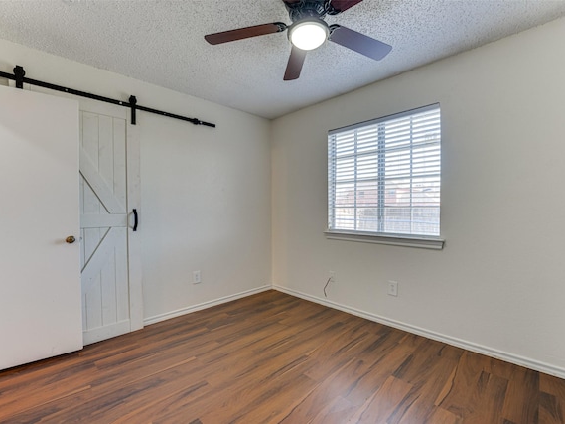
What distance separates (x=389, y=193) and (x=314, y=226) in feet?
3.38

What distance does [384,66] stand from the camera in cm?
241

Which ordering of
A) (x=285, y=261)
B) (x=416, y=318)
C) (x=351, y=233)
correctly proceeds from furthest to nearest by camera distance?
(x=285, y=261) → (x=351, y=233) → (x=416, y=318)

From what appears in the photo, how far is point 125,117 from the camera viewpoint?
2574mm

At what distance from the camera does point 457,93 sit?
2.24 meters

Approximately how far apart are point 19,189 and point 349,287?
3050mm

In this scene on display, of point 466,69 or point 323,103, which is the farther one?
point 323,103

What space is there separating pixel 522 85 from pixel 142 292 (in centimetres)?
367

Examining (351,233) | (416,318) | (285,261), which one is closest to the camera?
(416,318)

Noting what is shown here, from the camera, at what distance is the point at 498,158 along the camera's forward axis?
205cm

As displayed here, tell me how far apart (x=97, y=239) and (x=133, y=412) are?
1.51m

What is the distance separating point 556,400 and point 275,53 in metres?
3.05

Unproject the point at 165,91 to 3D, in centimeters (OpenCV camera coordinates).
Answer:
(-125, -128, 286)

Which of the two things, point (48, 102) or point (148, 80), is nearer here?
point (48, 102)

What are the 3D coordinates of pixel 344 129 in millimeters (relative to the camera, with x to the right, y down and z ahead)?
(704, -940, 3053)

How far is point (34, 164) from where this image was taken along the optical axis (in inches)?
79.8

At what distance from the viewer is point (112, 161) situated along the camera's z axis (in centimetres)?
249

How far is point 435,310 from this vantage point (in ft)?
7.83

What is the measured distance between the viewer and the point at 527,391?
169cm

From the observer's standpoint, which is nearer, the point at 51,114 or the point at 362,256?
the point at 51,114

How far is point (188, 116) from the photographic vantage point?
3.03 meters

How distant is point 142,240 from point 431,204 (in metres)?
2.79

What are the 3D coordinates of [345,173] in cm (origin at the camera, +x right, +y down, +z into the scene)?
(72, -45, 308)
